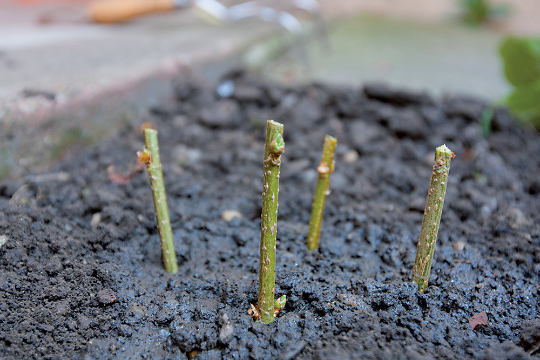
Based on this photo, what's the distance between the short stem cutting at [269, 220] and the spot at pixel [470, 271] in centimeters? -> 14.3 cm
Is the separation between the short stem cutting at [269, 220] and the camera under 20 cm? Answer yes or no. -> no
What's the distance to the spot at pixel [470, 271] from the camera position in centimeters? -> 38.7 cm
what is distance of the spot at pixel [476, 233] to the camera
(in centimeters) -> 42.6 cm
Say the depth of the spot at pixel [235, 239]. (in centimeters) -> 42.9 cm
